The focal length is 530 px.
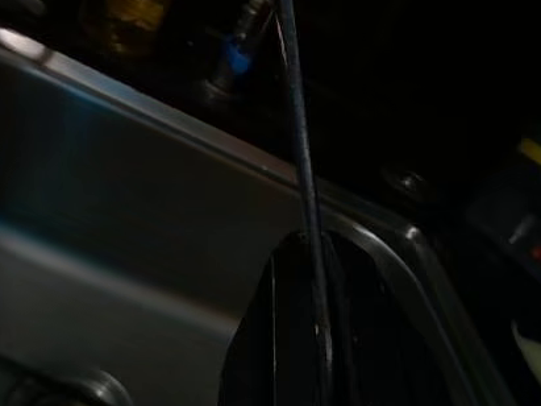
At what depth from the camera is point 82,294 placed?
53.5 centimetres

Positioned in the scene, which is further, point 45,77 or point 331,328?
point 45,77

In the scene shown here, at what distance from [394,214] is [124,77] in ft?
1.023

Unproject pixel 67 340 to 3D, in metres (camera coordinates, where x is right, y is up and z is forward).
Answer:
(-0.189, -0.127, 0.496)

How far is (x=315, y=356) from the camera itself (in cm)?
7.3

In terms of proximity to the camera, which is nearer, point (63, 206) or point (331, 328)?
point (331, 328)

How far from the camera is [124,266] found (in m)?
0.556

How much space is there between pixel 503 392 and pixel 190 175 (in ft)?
1.078

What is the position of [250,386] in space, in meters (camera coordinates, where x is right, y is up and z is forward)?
(-0.003, -0.024, 0.071)

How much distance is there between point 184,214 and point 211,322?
124 mm

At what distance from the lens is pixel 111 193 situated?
0.525 m

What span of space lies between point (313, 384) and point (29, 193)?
0.511 metres

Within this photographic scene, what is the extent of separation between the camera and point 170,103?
0.519 metres

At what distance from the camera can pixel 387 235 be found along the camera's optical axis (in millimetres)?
558

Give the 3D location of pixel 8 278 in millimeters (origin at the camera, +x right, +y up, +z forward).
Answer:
(-253, -73, 510)

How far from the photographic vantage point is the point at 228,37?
1.715 feet

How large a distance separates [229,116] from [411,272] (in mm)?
240

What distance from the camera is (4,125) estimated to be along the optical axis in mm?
488

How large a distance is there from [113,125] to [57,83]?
63mm

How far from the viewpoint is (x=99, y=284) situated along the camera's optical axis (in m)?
0.545
